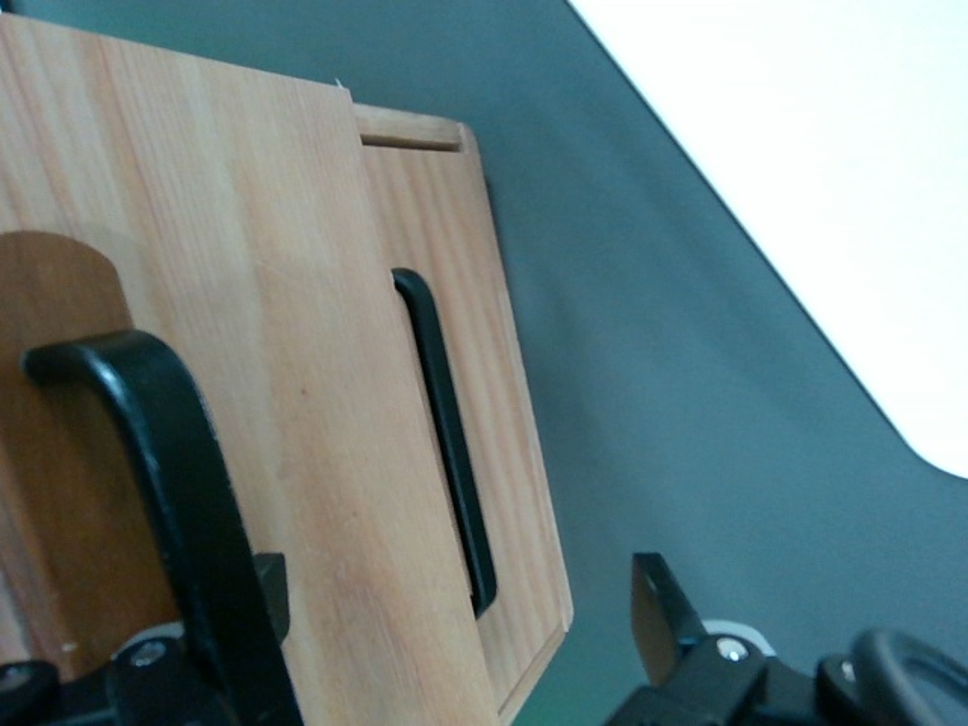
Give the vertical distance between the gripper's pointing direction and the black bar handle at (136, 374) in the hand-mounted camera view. Up: 5.9 cm.
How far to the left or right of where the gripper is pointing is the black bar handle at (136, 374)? Left: 4.9 cm.
